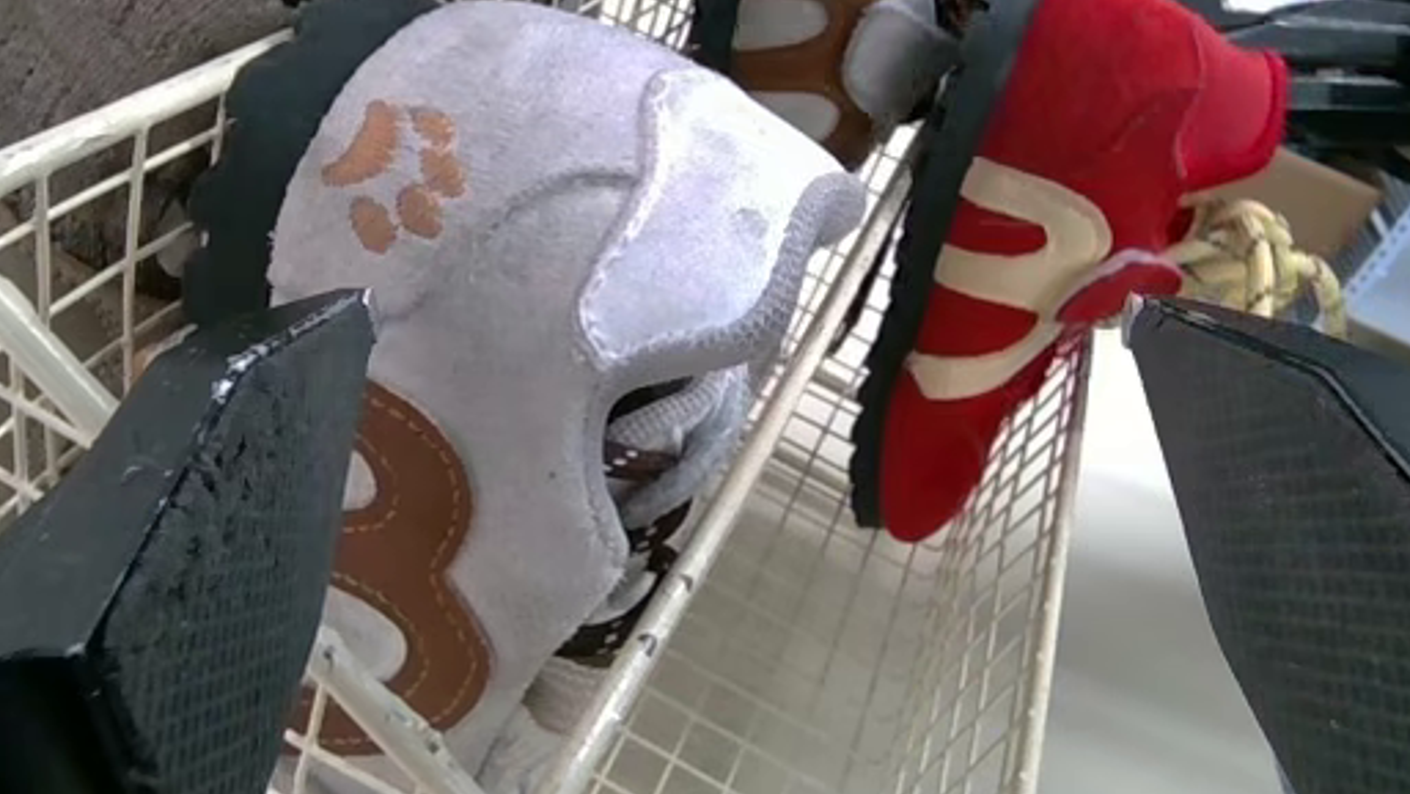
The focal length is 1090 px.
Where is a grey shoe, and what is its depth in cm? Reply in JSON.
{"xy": [512, 298], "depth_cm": 11.6}
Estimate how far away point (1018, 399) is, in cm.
25.1
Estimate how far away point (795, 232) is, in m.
0.122
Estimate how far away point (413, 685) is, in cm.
13.5
